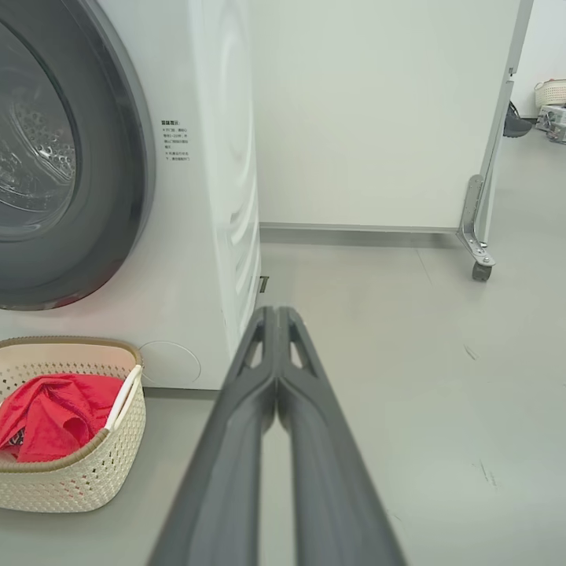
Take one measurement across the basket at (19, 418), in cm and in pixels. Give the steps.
True size ≈ 26.7 cm
Endpoints: (19, 337), (19, 510)
Apparent size = 510 - 337 = 173 px
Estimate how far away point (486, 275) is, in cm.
99.9
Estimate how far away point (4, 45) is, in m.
0.421
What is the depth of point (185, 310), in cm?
60.2
